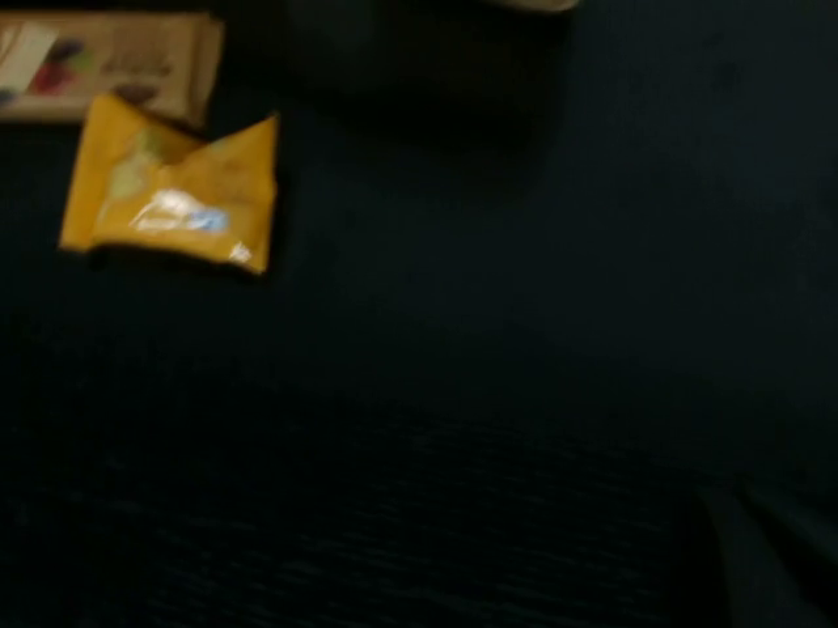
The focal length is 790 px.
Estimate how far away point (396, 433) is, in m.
0.34
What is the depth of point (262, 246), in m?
0.37
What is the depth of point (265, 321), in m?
0.36
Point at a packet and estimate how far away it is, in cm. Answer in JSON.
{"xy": [152, 189], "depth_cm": 36.3}
